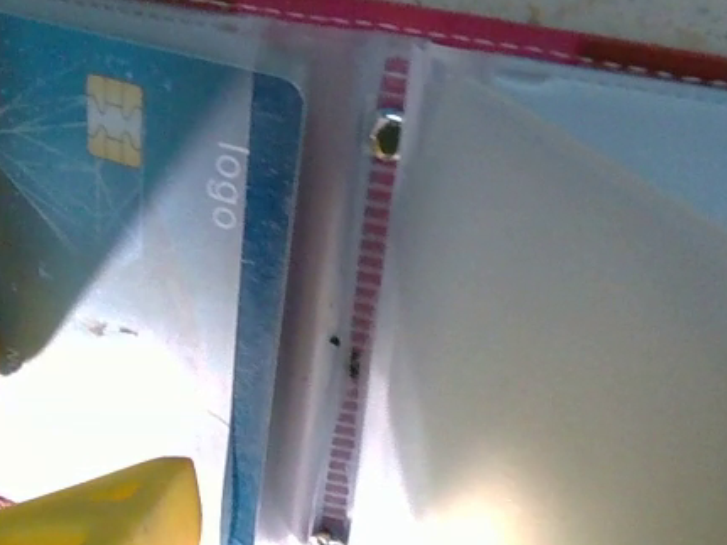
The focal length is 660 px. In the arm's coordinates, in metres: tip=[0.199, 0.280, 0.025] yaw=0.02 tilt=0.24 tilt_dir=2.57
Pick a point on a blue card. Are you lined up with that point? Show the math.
Blue card: at (117, 223)
Spot straight below the gripper: (396, 441)
Offset right in the image: about -0.041 m
Offset up in the image: about 0.035 m
Image right, in the arm's axes = (cos(yaw), sin(yaw)) = (cos(0.02), sin(0.02)) = (1.000, 0.020)
Image up, in the arm's axes = (-sin(yaw), cos(yaw)) = (-0.020, 1.000)
Move = offset right * image right + offset up * image up = -0.041 * (1.000, 0.020) + 0.035 * (-0.020, 1.000) = (-0.042, 0.034) m
Target = tip + move = (0.199, 0.280) + (-0.042, 0.034) = (0.157, 0.314) m
Distance to move = sqrt((-0.042)^2 + 0.034^2) = 0.054 m
Lined up (within 0.02 m)? 0.054 >= 0.02, so no
